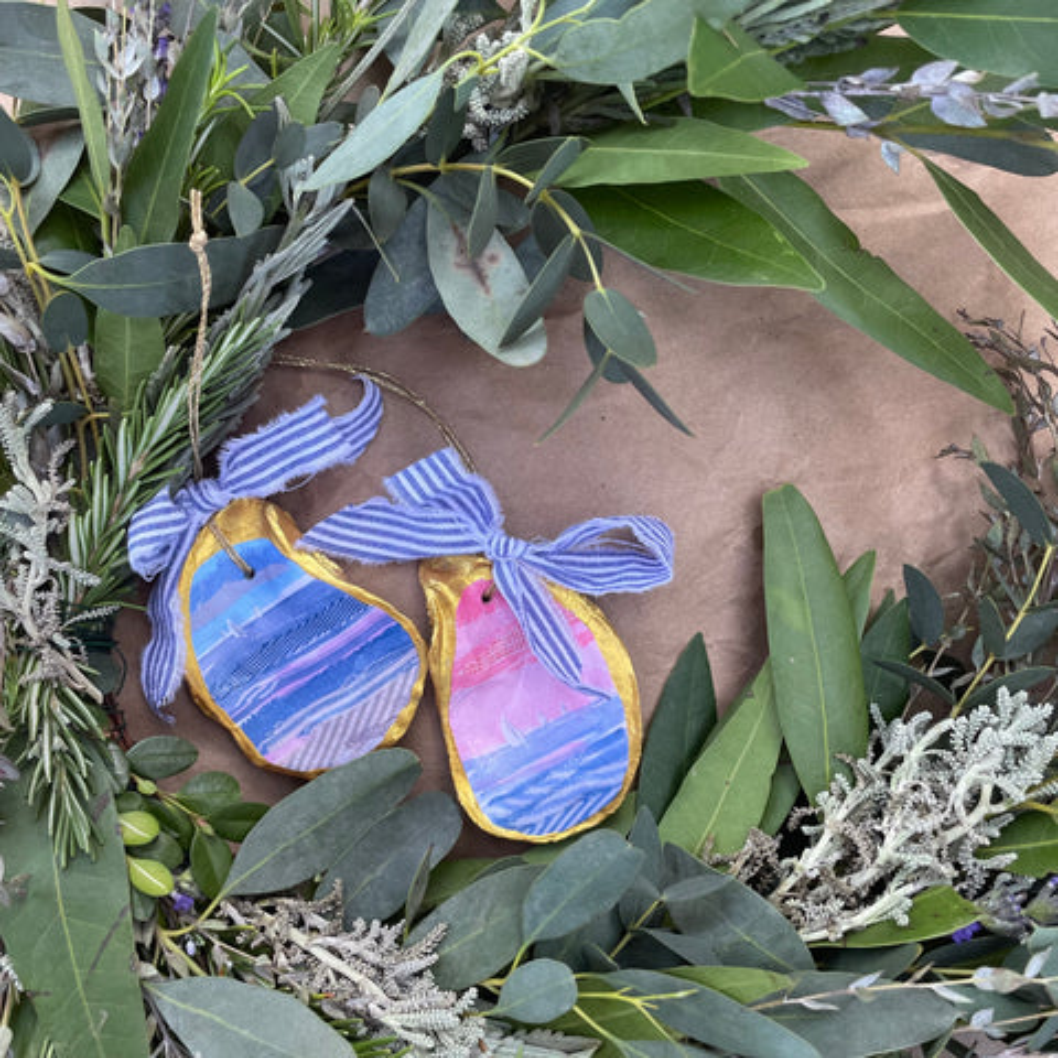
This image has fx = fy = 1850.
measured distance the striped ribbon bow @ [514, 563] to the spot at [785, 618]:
0.07 meters
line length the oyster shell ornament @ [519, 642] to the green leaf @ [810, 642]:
0.08 meters
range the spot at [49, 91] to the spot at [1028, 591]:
0.27 meters
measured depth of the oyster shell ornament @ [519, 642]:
0.47 meters
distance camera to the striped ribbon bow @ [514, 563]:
0.46 meters
